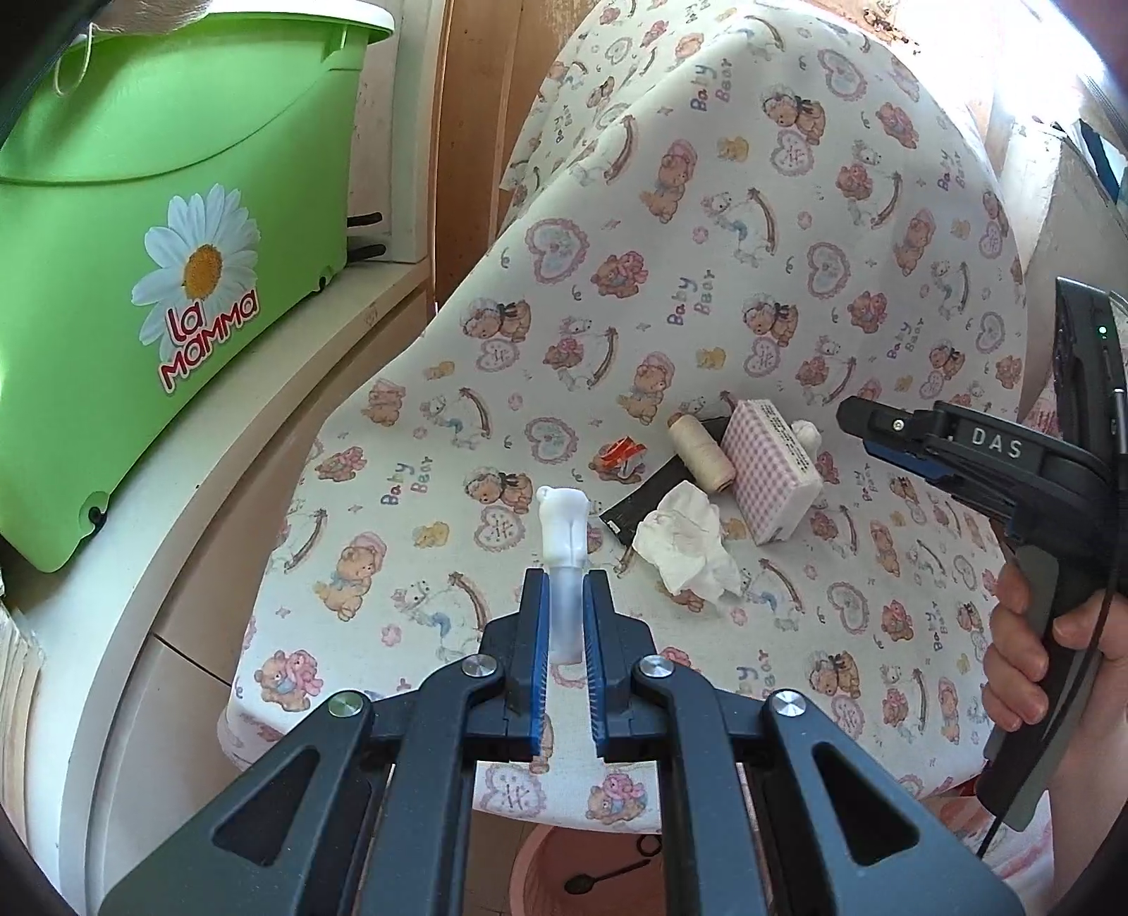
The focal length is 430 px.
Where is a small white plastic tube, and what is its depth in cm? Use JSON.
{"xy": [562, 504], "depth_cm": 14.5}
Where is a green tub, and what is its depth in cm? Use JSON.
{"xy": [237, 220], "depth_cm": 18.5}
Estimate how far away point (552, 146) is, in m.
0.31
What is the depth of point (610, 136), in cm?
16.5
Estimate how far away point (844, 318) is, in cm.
22.0
